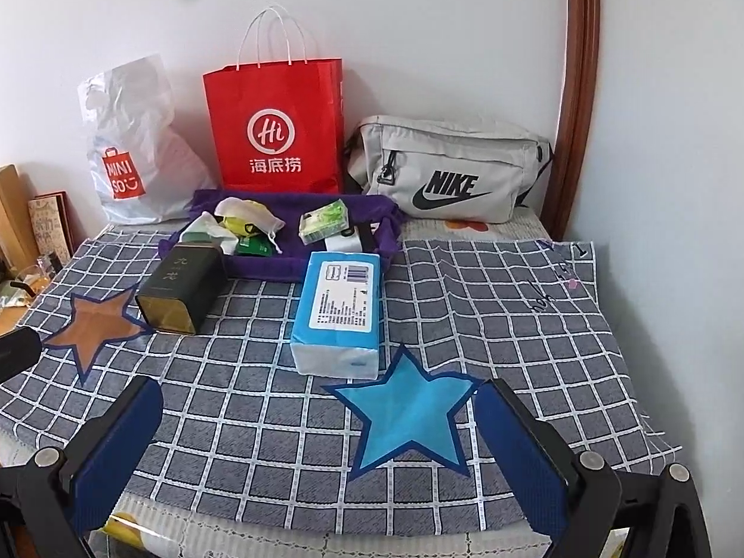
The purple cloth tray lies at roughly 503 millimetres from the camera.
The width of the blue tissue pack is 88 millimetres.
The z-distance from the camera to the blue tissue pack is 360 millimetres.
